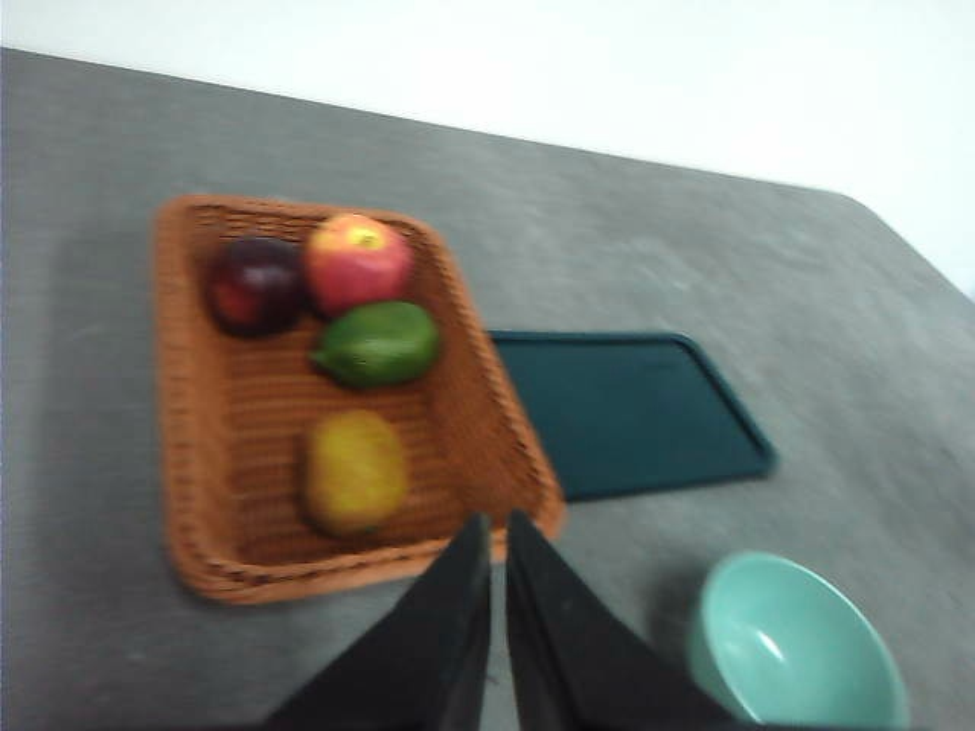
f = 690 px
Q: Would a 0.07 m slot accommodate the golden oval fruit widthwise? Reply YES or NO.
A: YES
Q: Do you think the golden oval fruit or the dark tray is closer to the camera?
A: I'd say the golden oval fruit.
